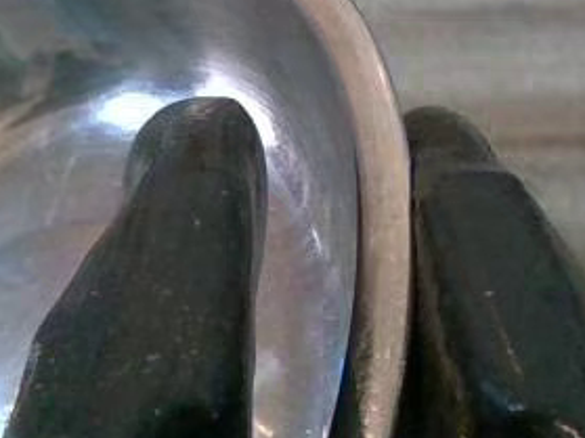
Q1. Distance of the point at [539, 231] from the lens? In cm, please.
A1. 7.6 centimeters.

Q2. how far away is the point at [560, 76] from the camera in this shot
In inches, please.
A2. 5.9 inches.

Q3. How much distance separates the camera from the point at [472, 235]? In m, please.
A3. 0.074 meters.

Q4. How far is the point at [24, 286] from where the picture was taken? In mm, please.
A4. 164 millimeters.

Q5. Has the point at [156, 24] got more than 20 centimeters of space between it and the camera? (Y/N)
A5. N.

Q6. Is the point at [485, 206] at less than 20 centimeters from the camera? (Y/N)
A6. Y.

